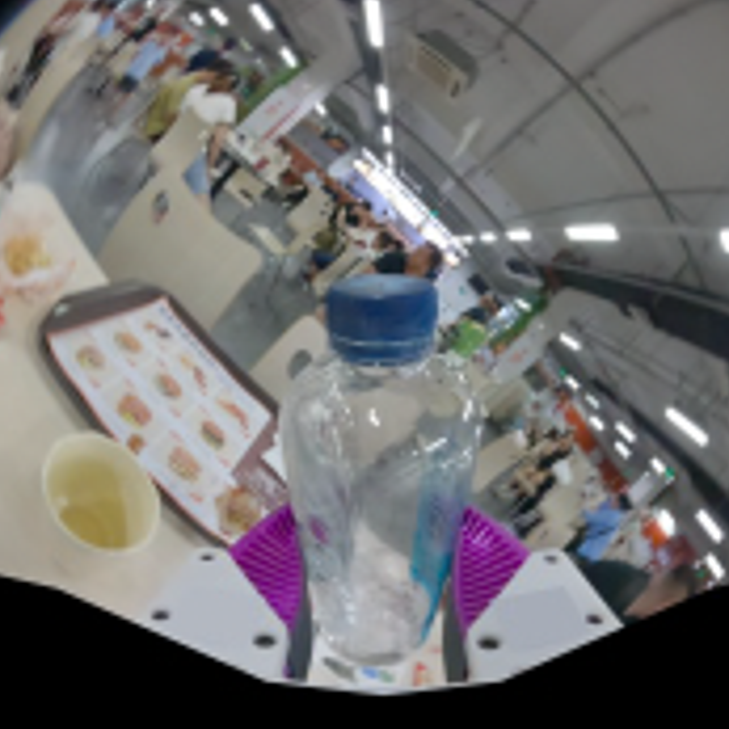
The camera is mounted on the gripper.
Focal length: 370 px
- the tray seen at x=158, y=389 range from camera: 0.41m
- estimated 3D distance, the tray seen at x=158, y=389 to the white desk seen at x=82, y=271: 0.23m
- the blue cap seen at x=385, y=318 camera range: 0.08m
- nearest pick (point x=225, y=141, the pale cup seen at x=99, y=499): the pale cup seen at x=99, y=499
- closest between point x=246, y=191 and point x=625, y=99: point x=625, y=99
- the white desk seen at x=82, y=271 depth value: 0.41m
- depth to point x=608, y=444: 6.04m
